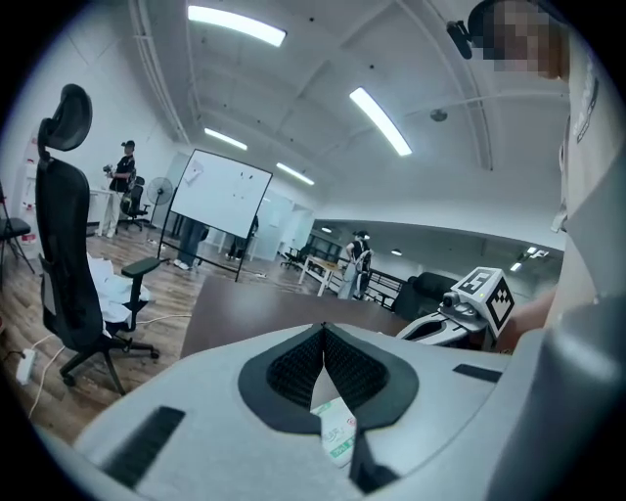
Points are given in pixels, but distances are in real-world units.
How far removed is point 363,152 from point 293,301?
4.08 metres

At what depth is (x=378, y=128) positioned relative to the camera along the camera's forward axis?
2427 mm

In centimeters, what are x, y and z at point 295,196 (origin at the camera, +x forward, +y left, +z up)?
(512.5, 81.0, 198.4)

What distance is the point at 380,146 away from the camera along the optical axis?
287.4 cm

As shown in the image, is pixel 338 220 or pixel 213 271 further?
pixel 338 220

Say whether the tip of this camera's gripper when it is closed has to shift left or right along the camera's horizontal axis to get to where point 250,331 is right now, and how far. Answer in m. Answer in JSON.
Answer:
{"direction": "left", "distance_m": 0.190}

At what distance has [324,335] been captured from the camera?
100mm

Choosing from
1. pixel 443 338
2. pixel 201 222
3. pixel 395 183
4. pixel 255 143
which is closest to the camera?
pixel 443 338

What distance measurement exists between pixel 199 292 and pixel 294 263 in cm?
373.7

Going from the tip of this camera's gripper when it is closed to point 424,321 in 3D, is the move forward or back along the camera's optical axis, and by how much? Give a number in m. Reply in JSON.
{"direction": "forward", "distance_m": 0.086}

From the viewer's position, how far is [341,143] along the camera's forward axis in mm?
3338

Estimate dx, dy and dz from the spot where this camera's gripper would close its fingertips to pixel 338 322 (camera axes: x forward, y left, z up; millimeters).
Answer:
(492, -81, -255)

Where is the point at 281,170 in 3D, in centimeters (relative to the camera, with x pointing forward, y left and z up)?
(470.2, 128.9, 279.5)

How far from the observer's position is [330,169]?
15.605ft

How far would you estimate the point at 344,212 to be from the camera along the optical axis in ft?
14.88

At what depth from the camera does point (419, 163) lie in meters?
2.70

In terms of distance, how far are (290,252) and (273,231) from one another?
0.99m

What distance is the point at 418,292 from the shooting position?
98.4 cm

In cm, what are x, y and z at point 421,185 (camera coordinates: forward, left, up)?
(264.8, -218.8, 140.6)

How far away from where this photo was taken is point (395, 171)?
3208 mm

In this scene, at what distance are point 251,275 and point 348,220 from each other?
3.06 meters

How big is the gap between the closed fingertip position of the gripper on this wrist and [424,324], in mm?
189

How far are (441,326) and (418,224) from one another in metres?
3.11

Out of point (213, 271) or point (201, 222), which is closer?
point (201, 222)

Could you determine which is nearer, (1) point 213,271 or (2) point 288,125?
(1) point 213,271

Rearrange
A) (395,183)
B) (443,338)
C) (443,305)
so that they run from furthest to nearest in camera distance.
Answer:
(395,183) > (443,305) > (443,338)

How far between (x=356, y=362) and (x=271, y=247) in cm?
530.3
